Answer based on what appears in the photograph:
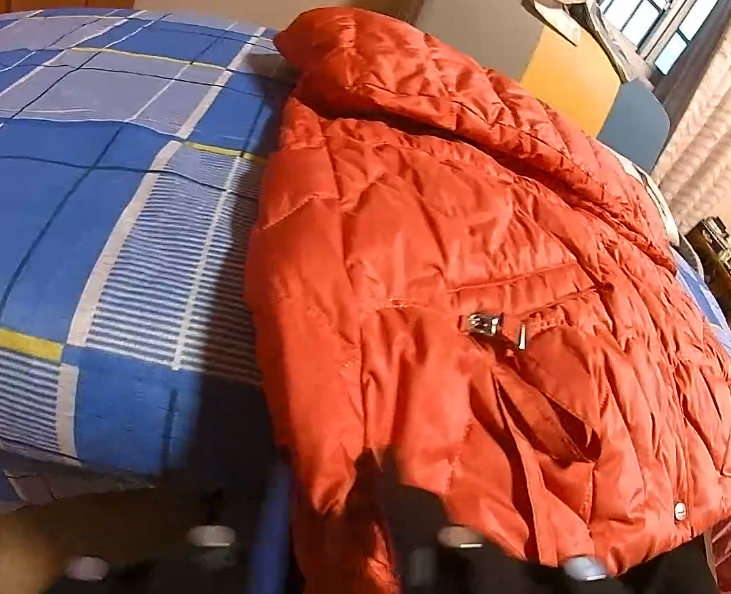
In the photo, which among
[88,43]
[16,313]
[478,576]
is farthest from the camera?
[88,43]

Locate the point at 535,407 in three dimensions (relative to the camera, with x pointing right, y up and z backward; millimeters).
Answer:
(71, -43, -159)

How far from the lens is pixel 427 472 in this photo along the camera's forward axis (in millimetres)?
125

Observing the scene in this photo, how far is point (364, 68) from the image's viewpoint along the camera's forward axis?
26.8cm

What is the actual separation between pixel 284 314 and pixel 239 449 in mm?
52

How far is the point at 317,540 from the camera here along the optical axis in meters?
0.098

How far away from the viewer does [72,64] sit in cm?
26.5

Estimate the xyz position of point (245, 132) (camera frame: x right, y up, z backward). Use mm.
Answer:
(-78, 114, -261)

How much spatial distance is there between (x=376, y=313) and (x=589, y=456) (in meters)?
0.109

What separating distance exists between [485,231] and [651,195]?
4.229ft

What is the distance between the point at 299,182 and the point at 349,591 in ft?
0.546

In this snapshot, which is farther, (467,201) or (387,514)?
(467,201)

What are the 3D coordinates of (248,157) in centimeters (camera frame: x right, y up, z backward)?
(-6.9, 8.6, -23.8)

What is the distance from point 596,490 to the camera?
0.144m

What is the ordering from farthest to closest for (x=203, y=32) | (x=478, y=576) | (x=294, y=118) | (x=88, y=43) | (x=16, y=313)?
(x=203, y=32)
(x=88, y=43)
(x=294, y=118)
(x=16, y=313)
(x=478, y=576)

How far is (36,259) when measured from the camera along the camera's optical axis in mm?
133

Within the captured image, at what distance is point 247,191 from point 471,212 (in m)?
0.121

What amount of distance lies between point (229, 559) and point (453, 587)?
0.043 meters

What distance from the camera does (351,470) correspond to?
0.110 m

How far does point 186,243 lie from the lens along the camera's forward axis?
172 millimetres

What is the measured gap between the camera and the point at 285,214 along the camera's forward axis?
0.564 ft

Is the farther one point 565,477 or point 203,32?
point 203,32

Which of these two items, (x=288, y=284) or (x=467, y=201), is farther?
(x=467, y=201)
